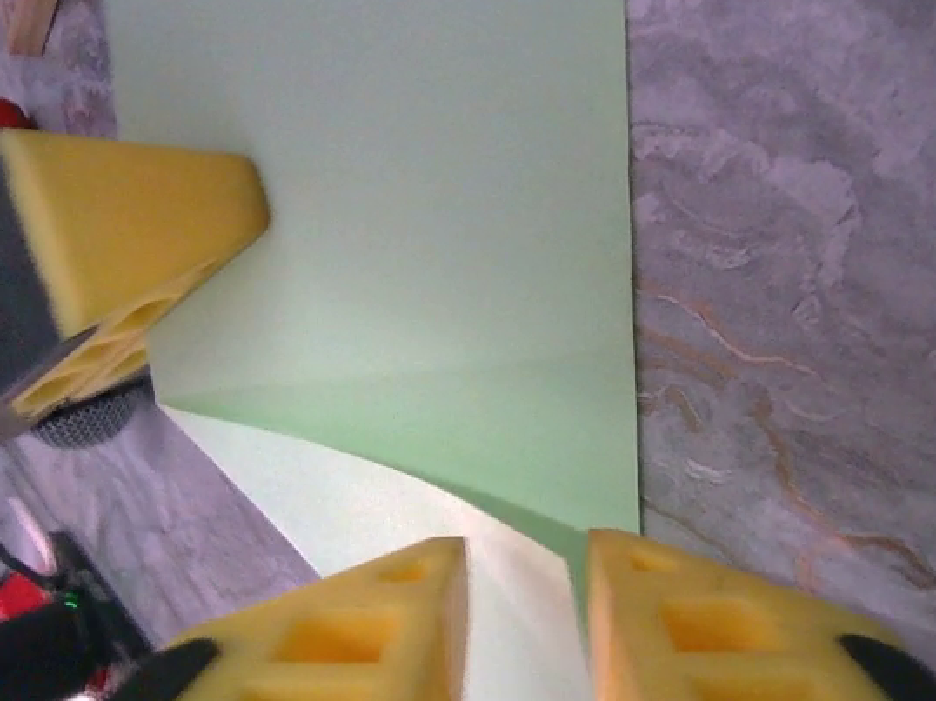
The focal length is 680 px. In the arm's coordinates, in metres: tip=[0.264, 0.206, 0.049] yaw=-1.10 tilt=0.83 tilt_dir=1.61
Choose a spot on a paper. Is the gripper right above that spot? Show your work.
Paper: pixel (397, 152)
Spot straight below the gripper: (672, 491)
Error right in the image ≈ -0.072 m
Error up in the image ≈ 0.064 m
Image right, in the arm's axes = (cos(yaw), sin(yaw)) = (cos(-1.10), sin(-1.10)) = (0.454, -0.891)
Image up, in the arm's axes = (-sin(yaw), cos(yaw)) = (0.891, 0.454)
Move = error right × image right + error up × image up = -0.072 × (0.454, -0.891) + 0.064 × (0.891, 0.454) = (0.024, 0.093) m
Target = tip + move = (0.264, 0.206) + (0.024, 0.093) = (0.288, 0.299) m
Distance to move = √(0.024² + 0.093²) = 0.096 m
Lined up (within 0.02 m)? 0.096 ≥ 0.02, so no
